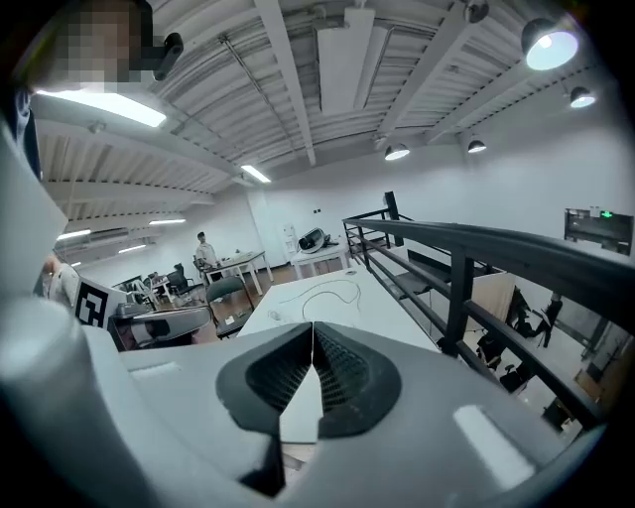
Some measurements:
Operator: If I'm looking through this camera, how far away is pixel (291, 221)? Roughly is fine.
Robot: Its depth is about 405 cm.
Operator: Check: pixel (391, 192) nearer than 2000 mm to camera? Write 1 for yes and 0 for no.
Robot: 0
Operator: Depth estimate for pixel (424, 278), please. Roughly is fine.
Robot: Its depth is about 53 cm.
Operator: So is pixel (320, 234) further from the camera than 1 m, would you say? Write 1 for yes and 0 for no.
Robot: 1
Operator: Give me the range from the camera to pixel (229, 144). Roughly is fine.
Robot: It's about 211 cm away.
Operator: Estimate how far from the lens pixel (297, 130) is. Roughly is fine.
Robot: Depth: 236 cm.
